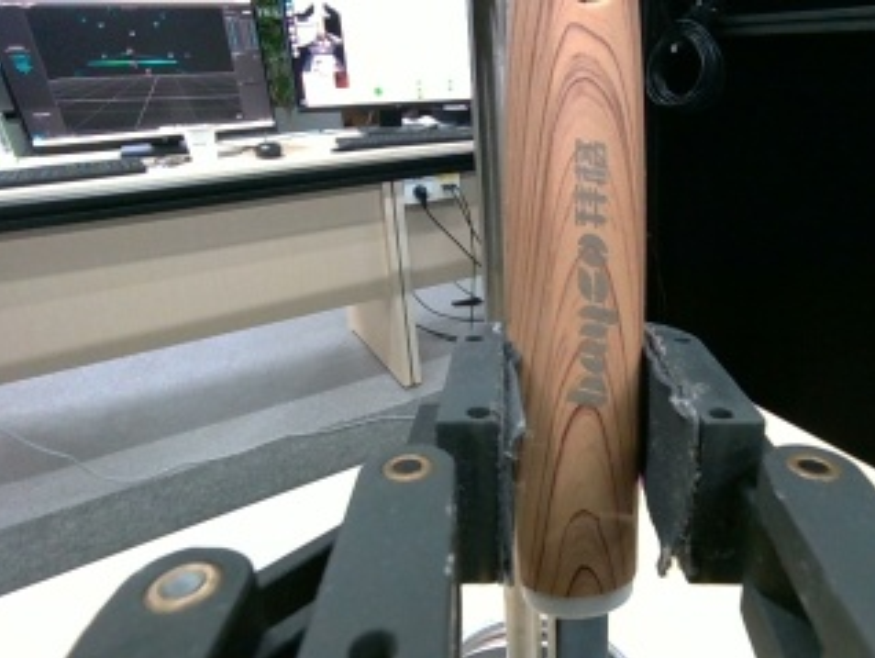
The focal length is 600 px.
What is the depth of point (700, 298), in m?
1.470
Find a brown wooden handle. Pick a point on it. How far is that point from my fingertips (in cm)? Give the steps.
Where the fingertips would meet: pixel (579, 364), depth ≈ 11.2 cm
Brown wooden handle: pixel (573, 273), depth ≈ 9.3 cm
Forward = object depth - fingertip depth = 9.3 - 11.2 = -1.9 cm
Right of the fingertips ≈ -0.3 cm
Down from the fingertips ≈ -1.5 cm
Distance = √(forward² + right² + down²) = √((-1.9)² + (-0.3)² + (-1.5)²) = 2.4 cm
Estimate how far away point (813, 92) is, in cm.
110.1
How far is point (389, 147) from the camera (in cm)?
161.0
